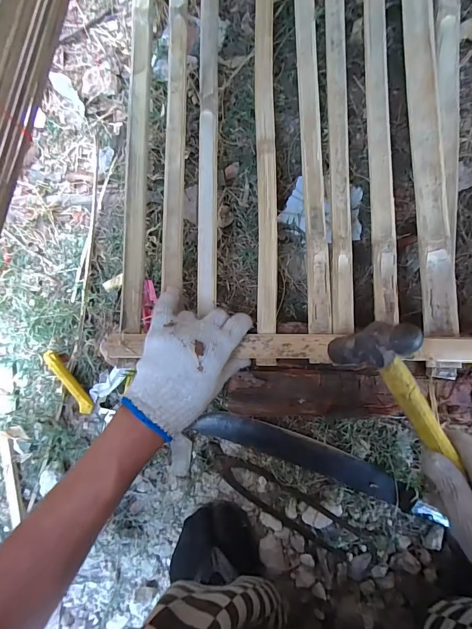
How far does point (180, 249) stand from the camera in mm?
451

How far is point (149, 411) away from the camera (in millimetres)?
347

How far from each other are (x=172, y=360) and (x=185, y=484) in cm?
20.1

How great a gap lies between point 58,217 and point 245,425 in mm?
400

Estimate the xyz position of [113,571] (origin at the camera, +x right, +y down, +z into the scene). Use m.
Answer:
(-0.158, 0.330, 0.466)

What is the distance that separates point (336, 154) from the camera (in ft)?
1.47

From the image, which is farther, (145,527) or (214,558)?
(145,527)

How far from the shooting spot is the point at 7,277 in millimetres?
518

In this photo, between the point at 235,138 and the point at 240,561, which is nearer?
the point at 240,561

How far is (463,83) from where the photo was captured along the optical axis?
48.2cm

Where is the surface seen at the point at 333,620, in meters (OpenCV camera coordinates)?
(0.115, 0.362, 0.429)

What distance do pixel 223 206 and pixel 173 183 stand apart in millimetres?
77

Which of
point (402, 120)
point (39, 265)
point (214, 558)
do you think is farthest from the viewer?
point (39, 265)

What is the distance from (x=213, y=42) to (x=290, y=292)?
13.33 inches

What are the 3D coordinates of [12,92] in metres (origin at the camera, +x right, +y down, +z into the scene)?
(-0.227, -0.225, 0.368)

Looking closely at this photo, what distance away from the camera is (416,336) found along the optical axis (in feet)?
0.94

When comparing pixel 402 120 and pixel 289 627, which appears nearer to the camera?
pixel 289 627

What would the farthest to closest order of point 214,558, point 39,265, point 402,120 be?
point 39,265 > point 402,120 > point 214,558

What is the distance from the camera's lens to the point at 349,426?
1.515 feet

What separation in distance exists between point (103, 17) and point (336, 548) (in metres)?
0.80

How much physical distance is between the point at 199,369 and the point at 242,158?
12.25 inches

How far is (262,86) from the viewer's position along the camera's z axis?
1.497ft

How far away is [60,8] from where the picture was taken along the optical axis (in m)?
0.41
